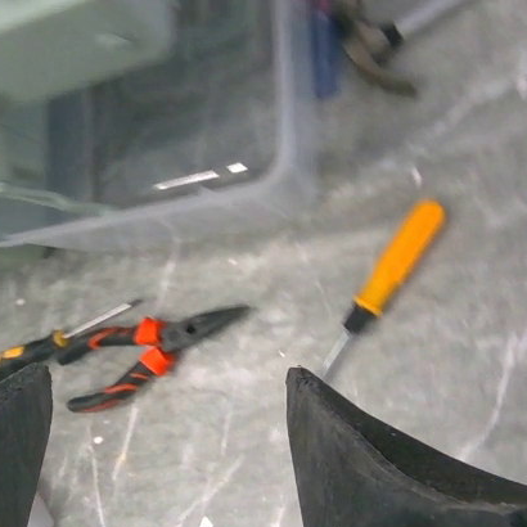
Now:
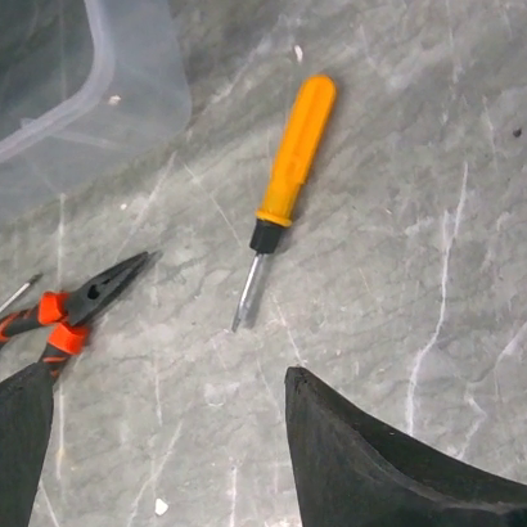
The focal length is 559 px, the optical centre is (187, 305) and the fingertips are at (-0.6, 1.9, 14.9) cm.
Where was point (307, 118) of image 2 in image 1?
[416, 233]
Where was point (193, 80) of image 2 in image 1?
[321, 174]
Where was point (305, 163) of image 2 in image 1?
[405, 269]
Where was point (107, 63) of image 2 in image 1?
[285, 162]
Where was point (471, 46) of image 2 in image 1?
out of view
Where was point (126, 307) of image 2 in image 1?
[215, 347]
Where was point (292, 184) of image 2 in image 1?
[390, 283]
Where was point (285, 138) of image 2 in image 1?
[393, 244]
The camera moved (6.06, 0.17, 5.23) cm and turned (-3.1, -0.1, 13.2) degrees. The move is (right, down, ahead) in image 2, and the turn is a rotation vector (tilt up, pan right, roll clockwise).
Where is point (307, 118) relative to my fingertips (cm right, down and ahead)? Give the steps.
Match in image 1: (416, 233)
Lens distortion: small
Corrected for the turn = (416, 233) rotated by (3.1, 0.1, -13.2) degrees = (393, 151)
Shift in x = 393 - 307 = 86 px
Pixels from centre = 393 - 187 = 206 px
Depth = (focal length * move right - pixels from centre * move ahead) / shift = (559 * 6.06 - 206 * 5.23) / 86 = (3387.54 - 1077.38) / 86 = 2310.16 / 86 = 26.9 cm
Right of the camera = (x - centre x) * depth / focal length = (307 - 187) * 26.9 / 559 = 5.8 cm
Down from the camera = (y - centre y) * depth / focal length = (118 - 305) * 26.9 / 559 = -9.0 cm
From the fingertips = (right, down, depth) - fingertips = (5.8, -9.0, 26.9) - (-0.6, 1.9, 14.9) = (6.4, -10.9, 12.0) cm
Between the fingers? no
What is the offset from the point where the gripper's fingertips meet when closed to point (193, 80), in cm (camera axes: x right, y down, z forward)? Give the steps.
Match in image 1: (321, 174)
Lens distortion: small
Corrected for the turn = (321, 174) rotated by (3.1, 0.1, -13.2) degrees = (287, 114)
Shift in x = 287 - 193 = 94 px
Pixels from centre = 287 - 187 = 100 px
Depth = (focal length * move right - pixels from centre * move ahead) / shift = (559 * 6.06 - 100 * 5.23) / 94 = (3387.54 - 523) / 94 = 2864.54 / 94 = 30.5 cm
Right of the camera = (x - centre x) * depth / focal length = (193 - 187) * 30.5 / 559 = 0.3 cm
Down from the camera = (y - centre y) * depth / focal length = (80 - 305) * 30.5 / 559 = -12.3 cm
From the fingertips = (right, down, depth) - fingertips = (0.3, -12.3, 30.5) - (-0.6, 1.9, 14.9) = (0.9, -14.2, 15.6) cm
Between the fingers? no
